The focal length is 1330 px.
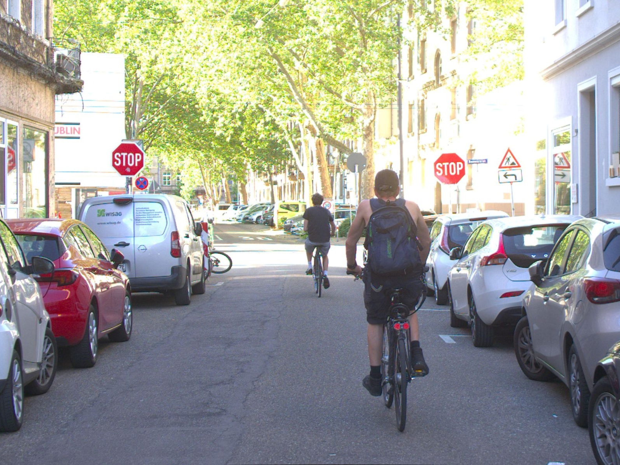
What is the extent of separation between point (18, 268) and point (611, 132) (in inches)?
713

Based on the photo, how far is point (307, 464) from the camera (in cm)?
772

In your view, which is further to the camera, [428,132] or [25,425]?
[428,132]

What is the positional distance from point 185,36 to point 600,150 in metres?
35.6

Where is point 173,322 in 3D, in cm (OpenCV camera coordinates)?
(-183, 120, 1790)

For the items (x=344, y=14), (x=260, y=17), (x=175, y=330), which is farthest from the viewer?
(x=260, y=17)

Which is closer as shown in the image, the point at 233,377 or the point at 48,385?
the point at 48,385

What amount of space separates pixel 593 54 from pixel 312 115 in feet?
155

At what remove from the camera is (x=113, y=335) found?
44.9ft

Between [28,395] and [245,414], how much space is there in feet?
5.10

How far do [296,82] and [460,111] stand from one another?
12.3 m

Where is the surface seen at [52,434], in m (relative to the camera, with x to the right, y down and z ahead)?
(-1.75, 1.37, 9.06)

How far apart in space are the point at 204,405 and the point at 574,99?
2053cm

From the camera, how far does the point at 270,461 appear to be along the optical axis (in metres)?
7.85

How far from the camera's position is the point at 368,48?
191 ft

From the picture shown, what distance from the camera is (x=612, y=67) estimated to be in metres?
25.4

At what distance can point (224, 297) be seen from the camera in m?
22.8

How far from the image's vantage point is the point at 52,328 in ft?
35.3

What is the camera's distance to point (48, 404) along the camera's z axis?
10401 mm

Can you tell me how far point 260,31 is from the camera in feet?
186

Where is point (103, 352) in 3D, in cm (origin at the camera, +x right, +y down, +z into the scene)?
(-199, 114, 1280)

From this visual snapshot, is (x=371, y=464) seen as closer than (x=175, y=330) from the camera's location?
Yes

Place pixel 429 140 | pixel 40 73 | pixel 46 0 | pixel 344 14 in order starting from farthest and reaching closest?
1. pixel 429 140
2. pixel 344 14
3. pixel 46 0
4. pixel 40 73
